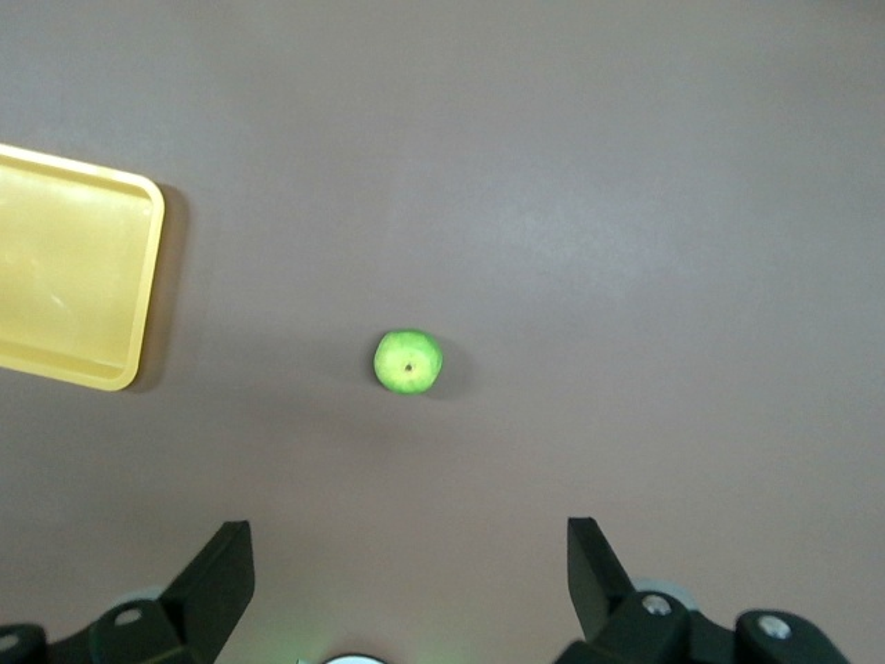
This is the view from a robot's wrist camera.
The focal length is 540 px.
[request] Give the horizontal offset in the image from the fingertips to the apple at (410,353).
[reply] Looks like 1.0 inches left.
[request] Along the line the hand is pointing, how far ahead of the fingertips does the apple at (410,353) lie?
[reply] About 17.2 inches along the axis.
